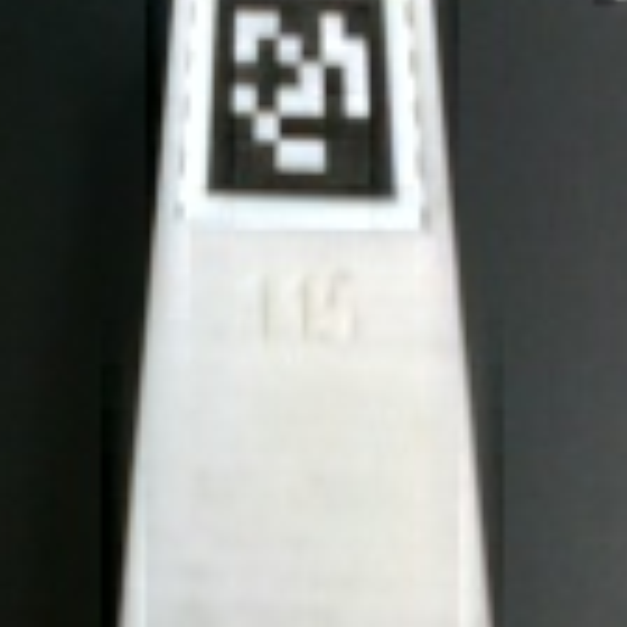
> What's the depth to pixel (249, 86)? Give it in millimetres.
90 mm
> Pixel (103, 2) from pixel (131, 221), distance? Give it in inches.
1.2 in
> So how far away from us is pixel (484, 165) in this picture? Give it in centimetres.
14.3 cm
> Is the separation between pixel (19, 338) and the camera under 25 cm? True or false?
true
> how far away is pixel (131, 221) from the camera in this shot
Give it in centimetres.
13.6 cm
